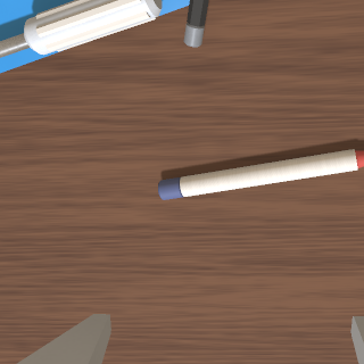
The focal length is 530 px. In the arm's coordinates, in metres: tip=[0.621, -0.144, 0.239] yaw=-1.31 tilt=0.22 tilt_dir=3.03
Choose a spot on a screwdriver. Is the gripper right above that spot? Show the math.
Screwdriver: pixel (73, 24)
Going straight down, the gripper lands at: (267, 25)
Error right in the picture ≈ -0.097 m
Error up in the picture ≈ 0.003 m
Picture right, in the arm's axes = (cos(yaw), sin(yaw)) = (cos(-1.31), sin(-1.31)) = (0.258, -0.966)
Picture up, in the arm's axes = (-sin(yaw), cos(yaw)) = (0.966, 0.258)
Move = error right · picture right + error up · picture up = -0.097 · (0.258, -0.966) + 0.003 · (0.966, 0.258) = (-0.022, 0.094) m
New position = tip + move = (0.621, -0.144) + (-0.022, 0.094) = (0.599, -0.050) m
Length of the move = √((-0.022)² + 0.094²) = 0.097 m
Lined up (within 0.02 m)? 0.097 ≥ 0.02, so no
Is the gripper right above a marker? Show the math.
Marker: pixel (270, 173)
Going straight down, the gripper lands at: (267, 25)
Error right in the picture ≈ 0.006 m
Error up in the picture ≈ -0.086 m
Picture right, in the arm's axes = (cos(yaw), sin(yaw)) = (cos(-1.31), sin(-1.31)) = (0.258, -0.966)
Picture up, in the arm's axes = (-sin(yaw), cos(yaw)) = (0.966, 0.258)
Move = error right · picture right + error up · picture up = 0.006 · (0.258, -0.966) + (-0.086) · (0.966, 0.258) = (-0.082, -0.028) m
New position = tip + move = (0.621, -0.144) + (-0.082, -0.028) = (0.539, -0.172) m
Length of the move = √((-0.082)² + (-0.028)²) = 0.087 m
Lined up (within 0.02 m)? 0.087 ≥ 0.02, so no
